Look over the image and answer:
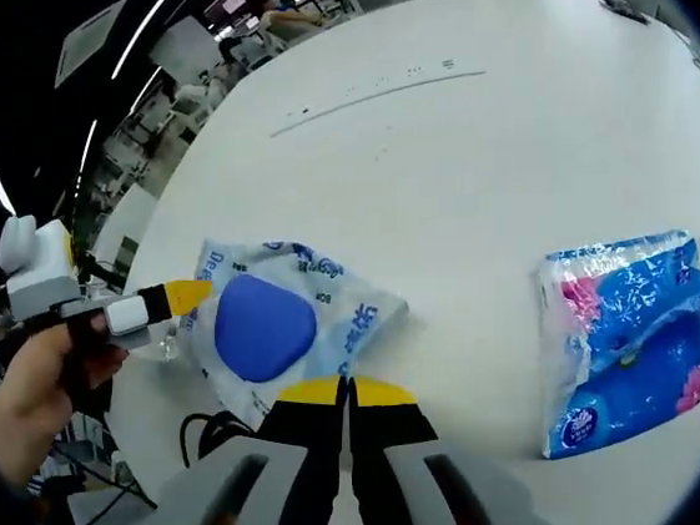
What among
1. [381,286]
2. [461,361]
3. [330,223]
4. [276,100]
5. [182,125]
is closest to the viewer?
[461,361]

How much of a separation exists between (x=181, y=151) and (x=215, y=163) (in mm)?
4985

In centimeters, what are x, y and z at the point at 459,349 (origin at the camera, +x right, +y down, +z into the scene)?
(5.8, 4.6, 12.4)

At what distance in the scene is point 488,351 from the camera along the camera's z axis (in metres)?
0.116

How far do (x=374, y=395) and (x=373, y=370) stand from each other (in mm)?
48

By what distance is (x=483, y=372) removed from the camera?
11.3cm

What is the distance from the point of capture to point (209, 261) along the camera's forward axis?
8.71 inches

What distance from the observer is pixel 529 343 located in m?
0.107

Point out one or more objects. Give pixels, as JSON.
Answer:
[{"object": "blue floral tissue packet", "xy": [630, 336]}]

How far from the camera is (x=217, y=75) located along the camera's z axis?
2.373 metres

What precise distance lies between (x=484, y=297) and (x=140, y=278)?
57.1 centimetres

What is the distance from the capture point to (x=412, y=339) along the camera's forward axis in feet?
0.455

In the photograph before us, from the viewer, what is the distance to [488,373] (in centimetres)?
11.2

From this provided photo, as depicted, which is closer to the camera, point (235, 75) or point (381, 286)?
point (381, 286)

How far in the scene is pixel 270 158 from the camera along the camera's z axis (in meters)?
0.306

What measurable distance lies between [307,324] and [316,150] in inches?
7.49

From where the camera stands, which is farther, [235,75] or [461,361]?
[235,75]

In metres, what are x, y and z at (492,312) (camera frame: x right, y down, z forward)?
(0.075, 0.027, 0.124)
